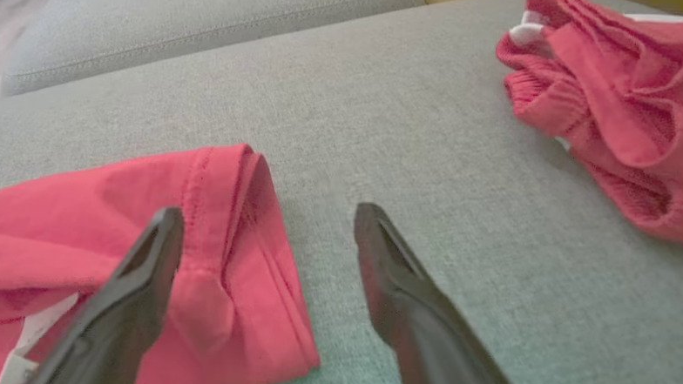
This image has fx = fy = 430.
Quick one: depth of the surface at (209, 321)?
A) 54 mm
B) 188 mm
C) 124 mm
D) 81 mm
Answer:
C
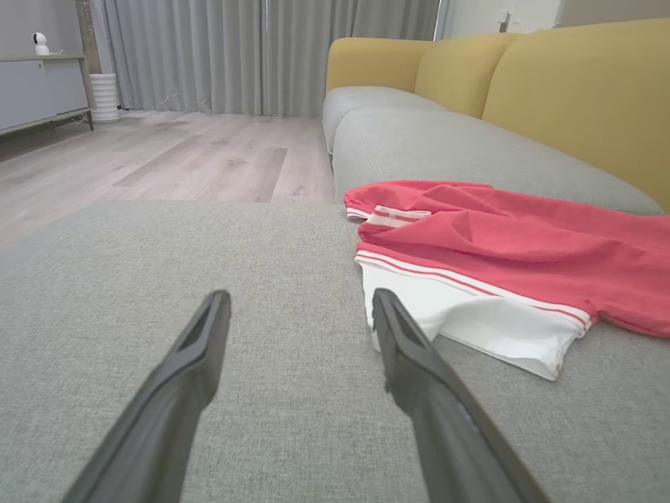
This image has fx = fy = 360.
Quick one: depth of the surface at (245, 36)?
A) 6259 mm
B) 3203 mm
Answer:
B
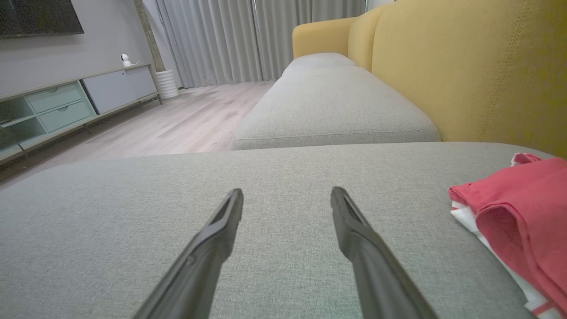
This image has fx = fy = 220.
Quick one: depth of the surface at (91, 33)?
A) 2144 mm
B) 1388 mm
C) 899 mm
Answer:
A
